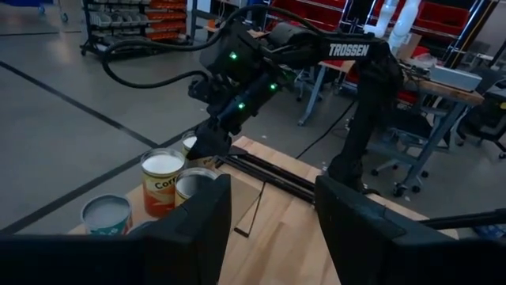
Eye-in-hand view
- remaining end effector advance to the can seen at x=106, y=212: 0.213 m
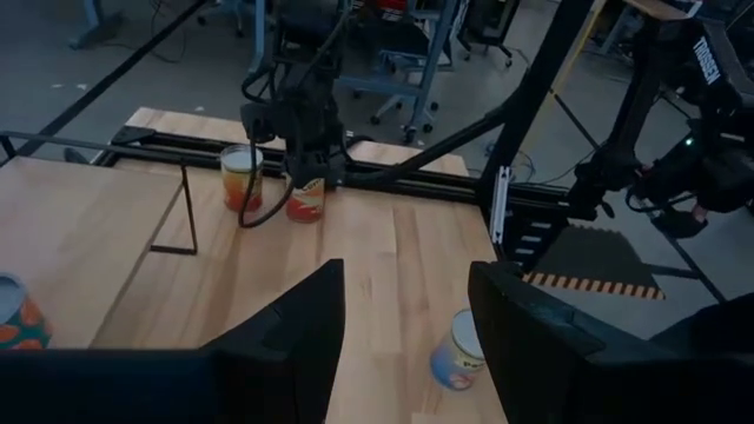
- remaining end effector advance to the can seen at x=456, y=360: 0.292 m
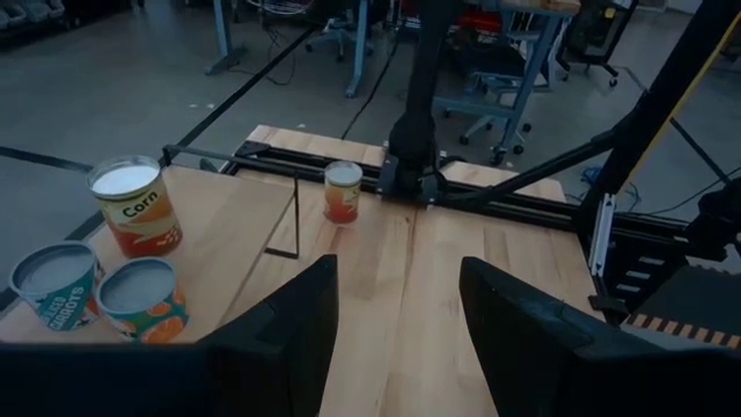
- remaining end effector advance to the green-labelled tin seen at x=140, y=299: 0.188 m
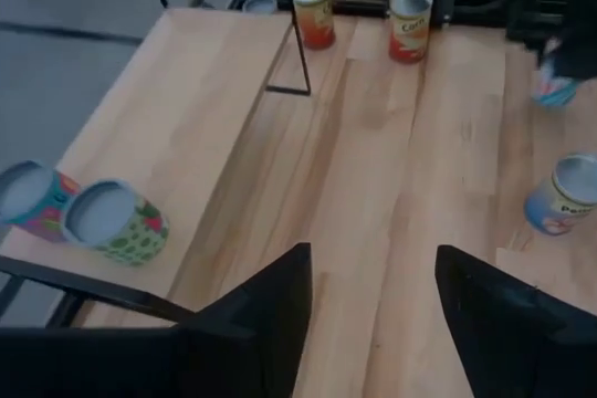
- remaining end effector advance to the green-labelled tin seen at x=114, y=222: 0.185 m
